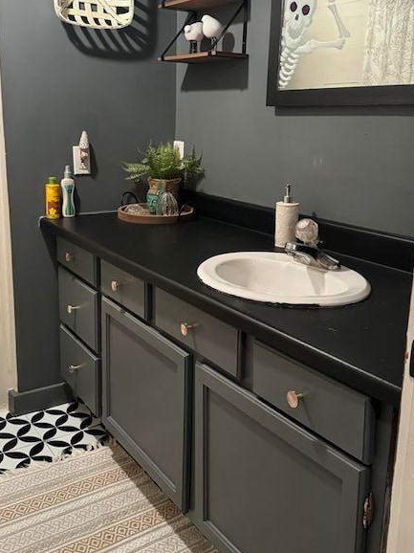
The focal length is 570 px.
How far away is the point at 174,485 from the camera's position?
171cm

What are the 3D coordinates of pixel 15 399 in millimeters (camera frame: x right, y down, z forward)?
(-807, 515, 2456)

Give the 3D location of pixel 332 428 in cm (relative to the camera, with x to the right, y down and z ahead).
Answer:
(25, 30, 116)

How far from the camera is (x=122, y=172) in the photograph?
2.49 meters

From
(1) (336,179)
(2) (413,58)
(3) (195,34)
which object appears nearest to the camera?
(2) (413,58)

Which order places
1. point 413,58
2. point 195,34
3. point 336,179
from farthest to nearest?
point 195,34 > point 336,179 > point 413,58

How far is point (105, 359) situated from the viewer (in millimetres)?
2075

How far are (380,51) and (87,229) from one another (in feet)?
3.92

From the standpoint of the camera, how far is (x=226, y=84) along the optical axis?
2204mm

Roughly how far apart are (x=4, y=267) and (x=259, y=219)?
107cm

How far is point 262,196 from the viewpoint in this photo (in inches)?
83.2

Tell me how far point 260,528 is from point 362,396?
533 millimetres

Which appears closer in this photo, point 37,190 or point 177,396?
point 177,396

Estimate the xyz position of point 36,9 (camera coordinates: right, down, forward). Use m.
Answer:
(-0.66, -1.03, 2.14)

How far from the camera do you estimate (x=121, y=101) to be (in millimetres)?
2410

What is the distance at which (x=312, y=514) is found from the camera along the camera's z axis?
125 cm

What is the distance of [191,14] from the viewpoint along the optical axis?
91.2 inches

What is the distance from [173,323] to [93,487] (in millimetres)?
802

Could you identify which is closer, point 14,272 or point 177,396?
point 177,396

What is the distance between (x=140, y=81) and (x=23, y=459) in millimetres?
1597

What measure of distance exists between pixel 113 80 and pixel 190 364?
1372 millimetres

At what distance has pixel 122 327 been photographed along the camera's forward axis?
6.31 ft
